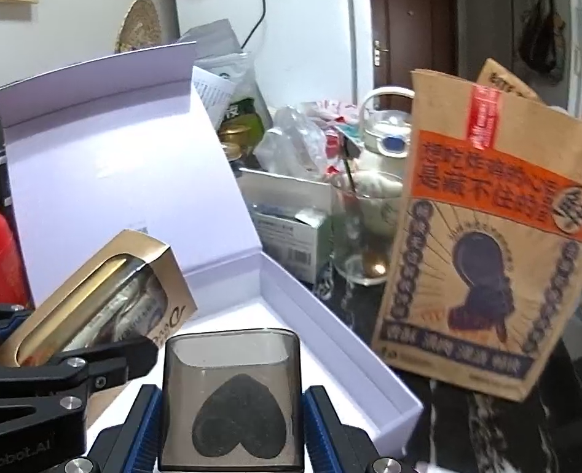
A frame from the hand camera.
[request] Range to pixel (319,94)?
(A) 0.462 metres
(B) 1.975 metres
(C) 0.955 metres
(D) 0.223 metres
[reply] C
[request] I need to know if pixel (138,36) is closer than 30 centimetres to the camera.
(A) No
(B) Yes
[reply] A
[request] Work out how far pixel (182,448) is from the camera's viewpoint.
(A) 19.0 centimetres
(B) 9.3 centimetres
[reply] B
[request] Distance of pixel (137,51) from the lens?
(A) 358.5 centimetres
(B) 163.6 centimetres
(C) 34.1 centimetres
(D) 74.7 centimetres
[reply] C
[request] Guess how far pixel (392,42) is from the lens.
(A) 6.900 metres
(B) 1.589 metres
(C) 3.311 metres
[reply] C
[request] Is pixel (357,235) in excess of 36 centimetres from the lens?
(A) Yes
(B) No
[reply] A
